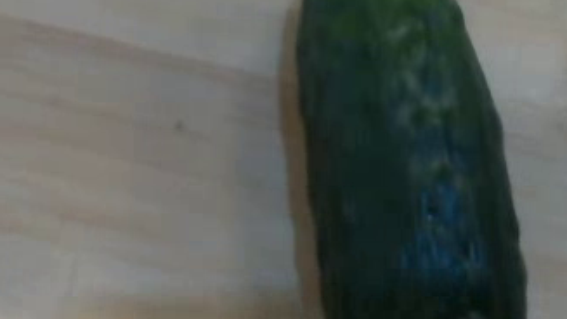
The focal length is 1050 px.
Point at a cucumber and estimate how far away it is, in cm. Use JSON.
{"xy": [415, 222], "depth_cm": 19.6}
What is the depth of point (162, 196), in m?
0.244
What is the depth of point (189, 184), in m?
0.244
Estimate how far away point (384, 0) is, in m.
0.210
